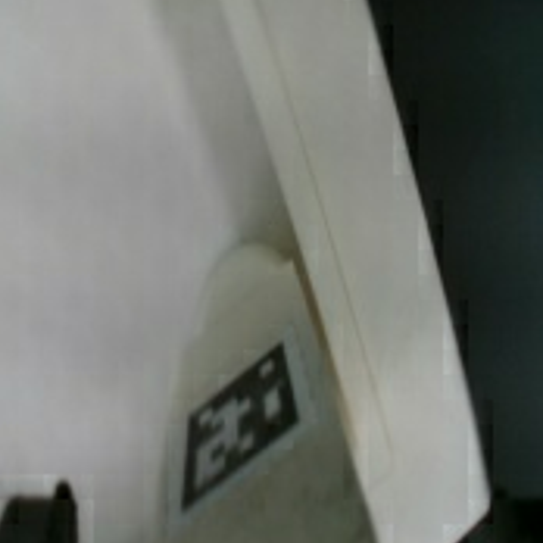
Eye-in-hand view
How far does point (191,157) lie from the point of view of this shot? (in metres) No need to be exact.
0.14 metres
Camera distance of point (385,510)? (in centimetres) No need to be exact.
13 centimetres
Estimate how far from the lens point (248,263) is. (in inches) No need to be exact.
5 inches
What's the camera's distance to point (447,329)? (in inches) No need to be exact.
5 inches
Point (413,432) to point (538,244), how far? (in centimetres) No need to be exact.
6 centimetres
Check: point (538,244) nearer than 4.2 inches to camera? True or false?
False
